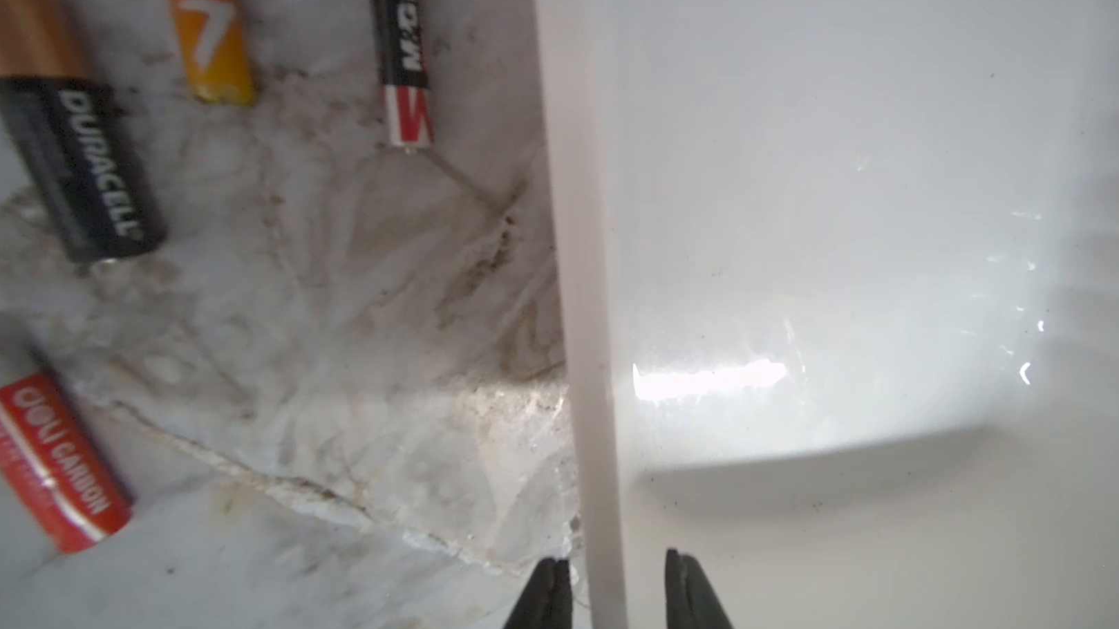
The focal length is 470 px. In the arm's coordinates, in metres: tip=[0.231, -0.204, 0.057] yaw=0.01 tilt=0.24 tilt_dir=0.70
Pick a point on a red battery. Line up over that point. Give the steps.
Red battery: at (87, 491)
Spot straight below the gripper: (593, 448)
Gap right in the picture ≈ -0.124 m
Gap up in the picture ≈ 0.005 m (as if seen from straight overhead; perspective puts the point's pixel below the landing spot)
Picture right, in the arm's axes = (cos(yaw), sin(yaw)) = (cos(0.01), sin(0.01)) = (1.000, 0.010)
Picture up, in the arm's axes = (-sin(yaw), cos(yaw)) = (-0.010, 1.000)
Move = gap right × picture right + gap up × picture up = -0.124 × (1.000, 0.010) + 0.005 × (-0.010, 1.000) = (-0.124, 0.004) m
Target = tip + move = (0.231, -0.204) + (-0.124, 0.004) = (0.107, -0.200) m
Length of the move = √((-0.124)² + 0.004²) = 0.124 m
Lined up before moving (within 0.02 m)? 0.124 ≥ 0.02, so no
